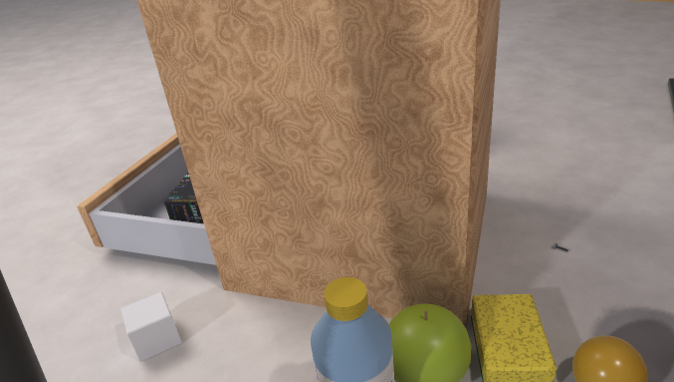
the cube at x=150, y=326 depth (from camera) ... 0.488m.
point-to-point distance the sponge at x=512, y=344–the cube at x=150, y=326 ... 0.342m.
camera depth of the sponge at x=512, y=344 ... 0.427m.
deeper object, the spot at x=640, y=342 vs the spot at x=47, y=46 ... The spot at x=47, y=46.
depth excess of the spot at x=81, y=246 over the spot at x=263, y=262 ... 0.153m.
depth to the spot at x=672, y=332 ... 0.456m.
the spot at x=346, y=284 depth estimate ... 0.348m.
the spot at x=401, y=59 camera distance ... 0.362m.
